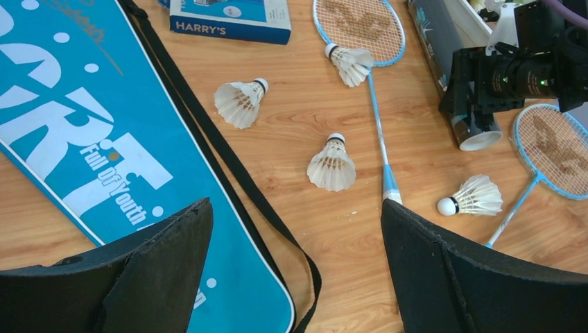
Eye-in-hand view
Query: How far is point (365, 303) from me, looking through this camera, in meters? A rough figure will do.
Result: 0.37 m
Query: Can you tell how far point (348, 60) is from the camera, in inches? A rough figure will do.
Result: 19 in
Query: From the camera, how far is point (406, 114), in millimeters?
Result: 528 mm
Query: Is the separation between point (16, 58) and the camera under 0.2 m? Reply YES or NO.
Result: NO
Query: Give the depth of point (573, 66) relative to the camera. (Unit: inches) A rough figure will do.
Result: 13 in
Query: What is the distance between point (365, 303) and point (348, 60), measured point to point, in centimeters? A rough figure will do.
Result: 36 cm
